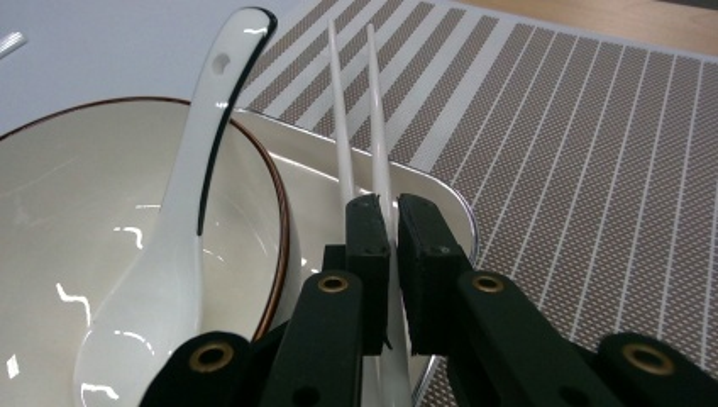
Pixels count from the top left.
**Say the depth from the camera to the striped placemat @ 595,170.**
17.2 cm

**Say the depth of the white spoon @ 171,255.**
11.6 cm

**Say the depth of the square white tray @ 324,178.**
17.8 cm

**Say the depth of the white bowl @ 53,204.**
12.1 cm

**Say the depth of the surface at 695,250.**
14.8 cm

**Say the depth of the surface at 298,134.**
17.5 cm

